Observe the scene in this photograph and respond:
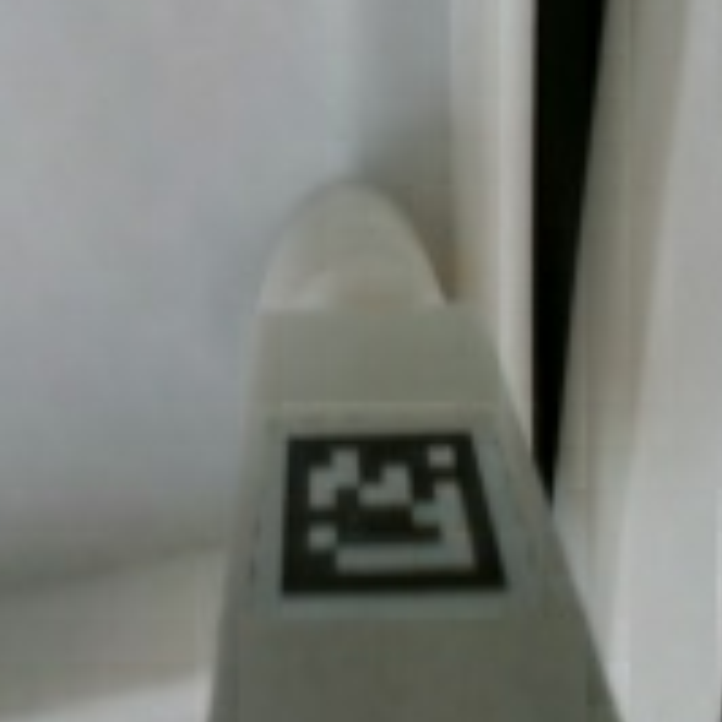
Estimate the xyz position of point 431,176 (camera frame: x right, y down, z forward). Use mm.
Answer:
(12, -18, 149)

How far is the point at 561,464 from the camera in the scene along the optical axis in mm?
163

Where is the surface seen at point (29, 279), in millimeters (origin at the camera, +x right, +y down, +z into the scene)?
(-57, -8, 146)

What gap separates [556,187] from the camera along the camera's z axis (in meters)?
0.153

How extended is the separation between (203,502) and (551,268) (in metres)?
0.068

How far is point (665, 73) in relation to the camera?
130 mm

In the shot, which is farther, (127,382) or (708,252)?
(127,382)

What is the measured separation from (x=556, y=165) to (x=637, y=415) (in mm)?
32

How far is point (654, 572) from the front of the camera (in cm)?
13.8

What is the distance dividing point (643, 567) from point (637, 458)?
11 millimetres

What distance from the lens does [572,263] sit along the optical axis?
0.513 ft

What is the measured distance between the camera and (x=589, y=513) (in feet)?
0.491

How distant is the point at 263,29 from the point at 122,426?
0.047m

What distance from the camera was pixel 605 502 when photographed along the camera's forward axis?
5.66 inches

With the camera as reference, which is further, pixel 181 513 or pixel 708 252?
pixel 181 513

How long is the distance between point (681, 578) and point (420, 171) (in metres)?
0.057

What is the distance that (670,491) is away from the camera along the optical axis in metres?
0.135

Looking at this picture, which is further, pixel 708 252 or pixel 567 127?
pixel 567 127

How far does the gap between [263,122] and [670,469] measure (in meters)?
0.073

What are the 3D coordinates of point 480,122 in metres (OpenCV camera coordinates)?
(0.020, -0.023, 0.147)

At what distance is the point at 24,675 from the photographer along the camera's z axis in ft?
0.479
